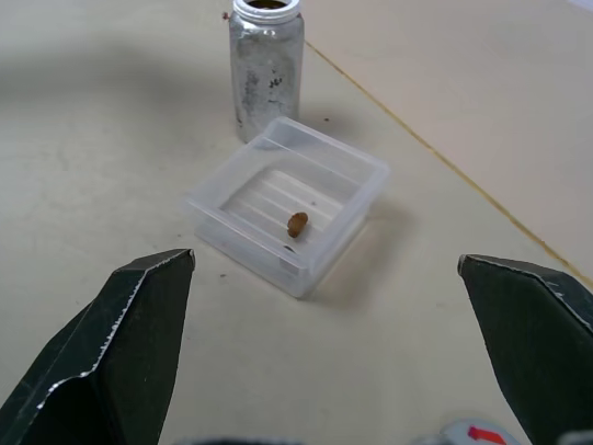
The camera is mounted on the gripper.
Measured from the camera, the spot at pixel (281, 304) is 256mm away.
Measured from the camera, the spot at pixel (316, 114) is 383mm away.
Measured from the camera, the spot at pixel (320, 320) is 250mm away.
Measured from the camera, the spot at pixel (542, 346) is 74mm away.
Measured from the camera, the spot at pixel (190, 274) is 104mm away.
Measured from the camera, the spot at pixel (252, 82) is 313mm away.
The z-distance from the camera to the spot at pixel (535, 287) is 76mm.
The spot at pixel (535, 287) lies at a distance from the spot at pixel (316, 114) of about 327mm.
